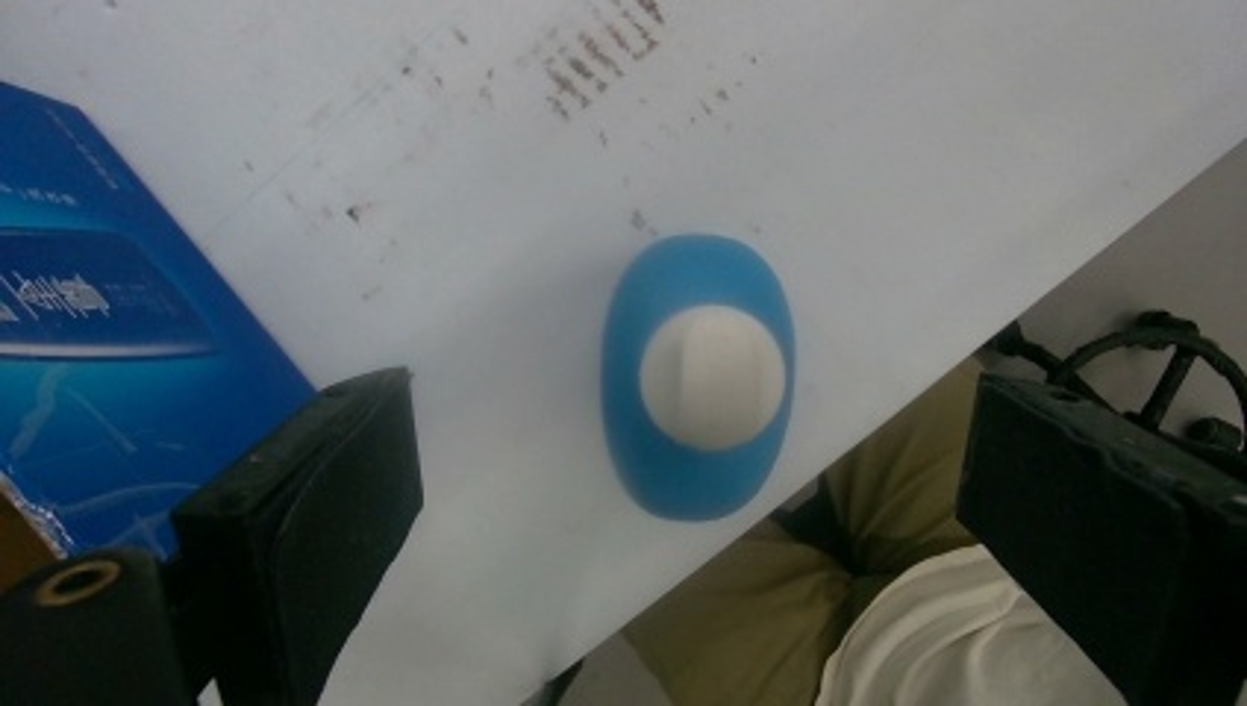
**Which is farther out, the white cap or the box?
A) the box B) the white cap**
A

